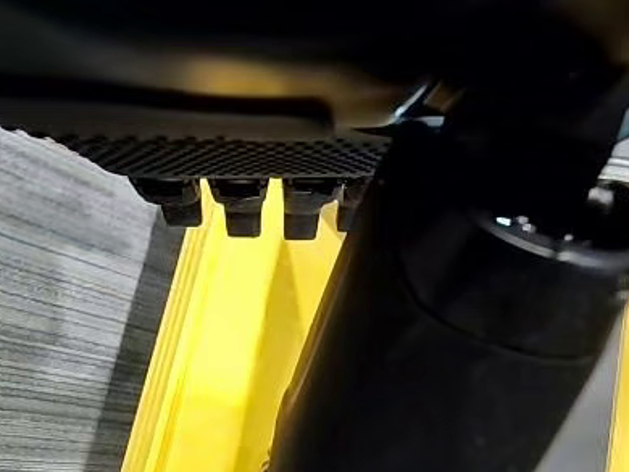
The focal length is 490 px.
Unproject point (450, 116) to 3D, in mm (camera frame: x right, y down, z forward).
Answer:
(16, -14, 60)

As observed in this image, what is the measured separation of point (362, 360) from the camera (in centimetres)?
6.5

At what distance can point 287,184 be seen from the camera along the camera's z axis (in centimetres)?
12.5

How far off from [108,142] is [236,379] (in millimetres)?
440

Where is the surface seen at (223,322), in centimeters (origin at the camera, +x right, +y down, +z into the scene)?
(-9.0, 8.7, 47.4)

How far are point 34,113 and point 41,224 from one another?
525 millimetres

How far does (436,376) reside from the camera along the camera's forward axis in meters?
0.06

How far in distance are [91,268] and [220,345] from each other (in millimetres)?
194

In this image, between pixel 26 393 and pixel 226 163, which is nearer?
pixel 226 163

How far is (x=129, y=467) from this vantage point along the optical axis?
433mm

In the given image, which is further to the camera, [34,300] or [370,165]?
[34,300]

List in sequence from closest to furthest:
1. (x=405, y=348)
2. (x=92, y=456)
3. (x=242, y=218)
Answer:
(x=405, y=348) → (x=242, y=218) → (x=92, y=456)

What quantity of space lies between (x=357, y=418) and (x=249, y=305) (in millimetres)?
437

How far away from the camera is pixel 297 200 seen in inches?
5.24

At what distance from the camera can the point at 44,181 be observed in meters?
0.52

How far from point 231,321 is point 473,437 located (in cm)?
43.0

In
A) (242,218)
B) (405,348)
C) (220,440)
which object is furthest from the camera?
(220,440)

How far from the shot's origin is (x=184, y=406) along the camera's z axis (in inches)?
17.26

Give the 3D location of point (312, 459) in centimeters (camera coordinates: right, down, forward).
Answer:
(0.0, 3.5, 7.3)

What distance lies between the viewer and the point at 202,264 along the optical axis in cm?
46.9

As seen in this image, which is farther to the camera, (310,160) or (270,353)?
(270,353)

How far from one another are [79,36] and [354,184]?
7.3 cm

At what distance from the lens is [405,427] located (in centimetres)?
6.7
